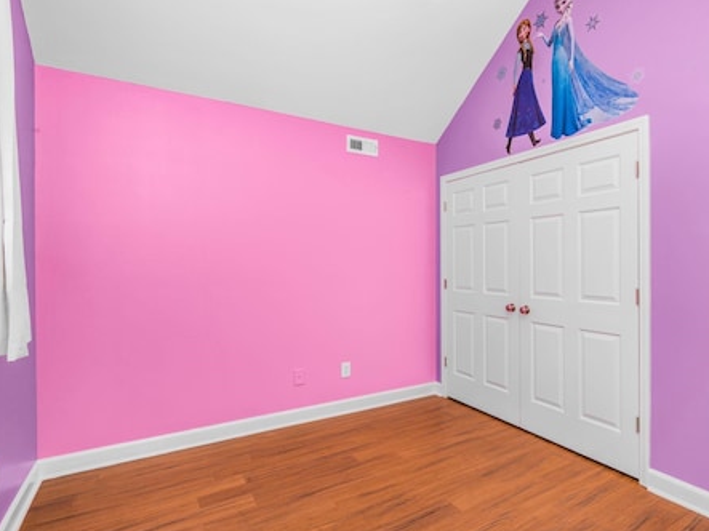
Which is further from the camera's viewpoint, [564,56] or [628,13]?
[564,56]

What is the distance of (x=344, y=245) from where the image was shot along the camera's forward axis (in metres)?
3.45

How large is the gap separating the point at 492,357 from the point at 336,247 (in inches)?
63.5

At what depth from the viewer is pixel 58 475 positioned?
103 inches

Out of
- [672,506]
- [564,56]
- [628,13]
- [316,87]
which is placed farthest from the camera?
[316,87]

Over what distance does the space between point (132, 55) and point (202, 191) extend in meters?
0.88

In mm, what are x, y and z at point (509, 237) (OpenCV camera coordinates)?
(1246, -222, 2958)

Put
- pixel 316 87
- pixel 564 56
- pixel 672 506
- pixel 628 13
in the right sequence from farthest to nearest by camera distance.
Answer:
1. pixel 316 87
2. pixel 564 56
3. pixel 628 13
4. pixel 672 506

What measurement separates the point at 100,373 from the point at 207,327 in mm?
647

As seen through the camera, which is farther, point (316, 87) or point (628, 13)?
point (316, 87)

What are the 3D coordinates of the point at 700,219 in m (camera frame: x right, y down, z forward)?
(1.77, -0.24, 1.76)

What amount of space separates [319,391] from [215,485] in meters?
1.09

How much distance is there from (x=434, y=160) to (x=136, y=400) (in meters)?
3.12

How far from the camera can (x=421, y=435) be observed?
285cm

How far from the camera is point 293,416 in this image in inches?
126

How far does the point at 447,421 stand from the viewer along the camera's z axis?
309 cm

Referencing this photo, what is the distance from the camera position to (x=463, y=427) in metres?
2.95

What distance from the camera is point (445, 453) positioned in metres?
2.55

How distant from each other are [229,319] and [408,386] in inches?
68.2

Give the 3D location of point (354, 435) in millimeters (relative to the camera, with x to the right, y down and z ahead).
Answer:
(28, 1265, 2927)

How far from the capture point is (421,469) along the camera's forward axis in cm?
238

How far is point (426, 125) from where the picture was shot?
3631 mm
